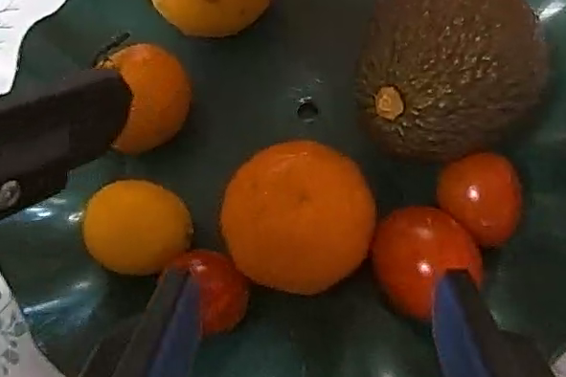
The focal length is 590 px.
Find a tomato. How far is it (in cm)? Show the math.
Position in the image: (418, 242)
Edges: (380, 286), (463, 227)
Span in the image = sqrt((463 - 380)^2 + (286 - 227)^2) = 102 px
Actual span: about 3.0 cm
Depth = focal length * actual span / span in the image = 590 * 3.0 / 102 = 17.4 cm
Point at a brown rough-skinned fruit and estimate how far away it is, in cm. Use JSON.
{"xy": [455, 53], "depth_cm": 16.1}
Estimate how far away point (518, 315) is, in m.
0.163
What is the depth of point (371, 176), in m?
0.202
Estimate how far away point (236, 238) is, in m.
0.168
